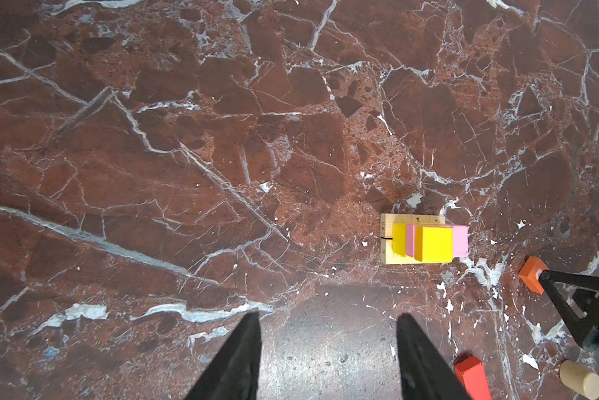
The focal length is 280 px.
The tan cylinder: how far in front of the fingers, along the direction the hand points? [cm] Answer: about 13.1 cm
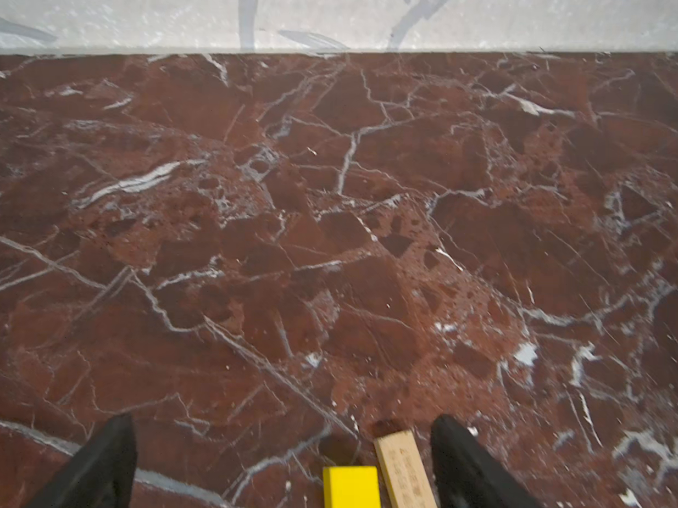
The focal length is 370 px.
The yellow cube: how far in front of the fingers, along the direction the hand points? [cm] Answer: about 7.0 cm
